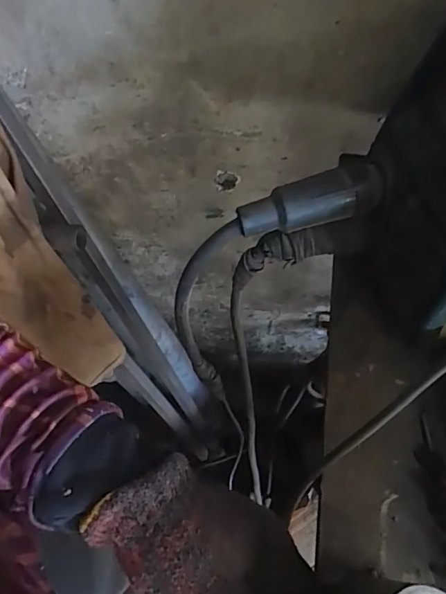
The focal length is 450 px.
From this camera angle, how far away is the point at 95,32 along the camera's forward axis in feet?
1.57

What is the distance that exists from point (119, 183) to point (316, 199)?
436 millimetres

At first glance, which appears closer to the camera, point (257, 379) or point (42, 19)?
point (42, 19)

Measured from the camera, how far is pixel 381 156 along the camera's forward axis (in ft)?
1.08

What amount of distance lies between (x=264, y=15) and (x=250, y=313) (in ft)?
1.90

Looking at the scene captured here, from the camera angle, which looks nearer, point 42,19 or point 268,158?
point 42,19

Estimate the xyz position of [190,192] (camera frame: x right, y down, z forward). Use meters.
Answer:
(-0.049, -0.155, 0.668)

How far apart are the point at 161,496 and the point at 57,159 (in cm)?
56.5

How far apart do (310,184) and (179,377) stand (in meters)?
0.67

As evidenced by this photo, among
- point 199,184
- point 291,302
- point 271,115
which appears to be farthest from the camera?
point 291,302

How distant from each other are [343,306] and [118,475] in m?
0.23

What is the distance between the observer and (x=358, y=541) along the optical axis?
12.08 inches

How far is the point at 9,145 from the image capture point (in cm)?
47.1

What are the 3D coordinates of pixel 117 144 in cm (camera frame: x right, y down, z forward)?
(-14.3, -20.7, 61.0)

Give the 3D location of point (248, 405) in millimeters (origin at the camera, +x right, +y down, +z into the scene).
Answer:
(32, 133, 553)

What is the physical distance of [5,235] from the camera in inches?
19.46

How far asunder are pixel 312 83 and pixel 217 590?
478mm

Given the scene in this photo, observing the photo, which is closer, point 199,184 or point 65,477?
point 65,477

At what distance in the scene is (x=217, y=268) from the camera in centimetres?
81.7

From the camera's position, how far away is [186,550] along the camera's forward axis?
22.5 cm

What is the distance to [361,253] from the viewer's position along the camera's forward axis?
0.36 metres

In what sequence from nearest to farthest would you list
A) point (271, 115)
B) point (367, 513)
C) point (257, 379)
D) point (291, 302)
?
1. point (367, 513)
2. point (271, 115)
3. point (291, 302)
4. point (257, 379)

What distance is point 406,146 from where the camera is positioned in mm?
309
